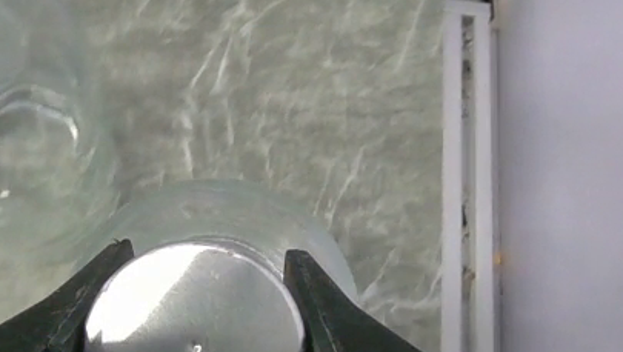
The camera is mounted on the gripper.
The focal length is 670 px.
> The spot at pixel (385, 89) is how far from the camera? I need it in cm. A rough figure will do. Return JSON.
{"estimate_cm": 40}
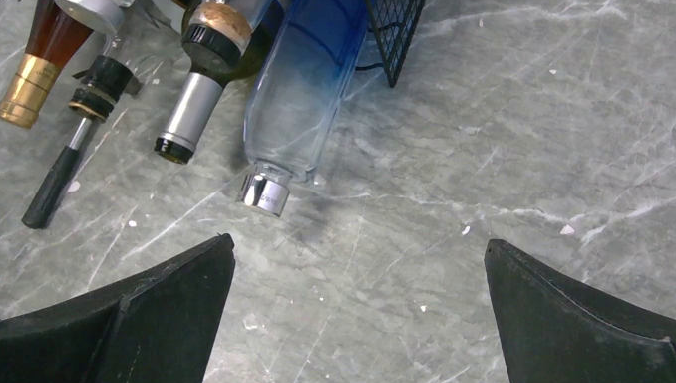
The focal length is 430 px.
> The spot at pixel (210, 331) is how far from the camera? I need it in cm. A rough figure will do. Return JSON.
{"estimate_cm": 13}
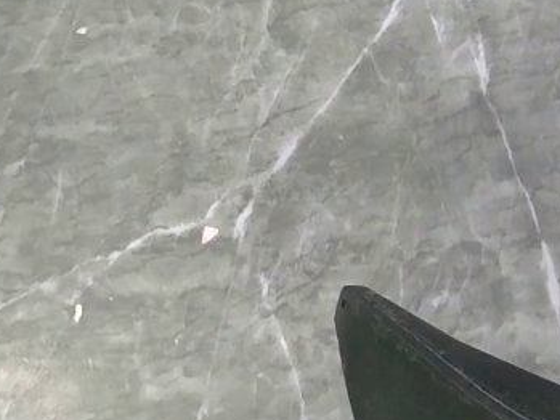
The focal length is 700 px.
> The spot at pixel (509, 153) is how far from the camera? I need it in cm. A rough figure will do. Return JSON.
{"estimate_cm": 36}
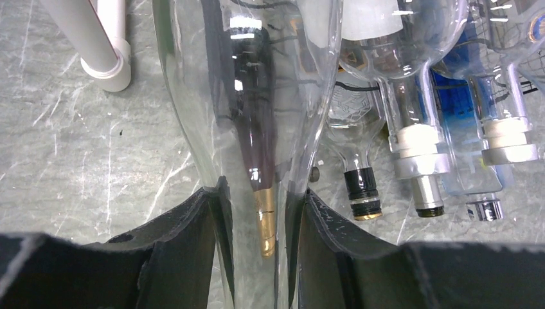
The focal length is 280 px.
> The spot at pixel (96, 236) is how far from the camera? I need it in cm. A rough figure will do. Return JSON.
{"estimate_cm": 26}
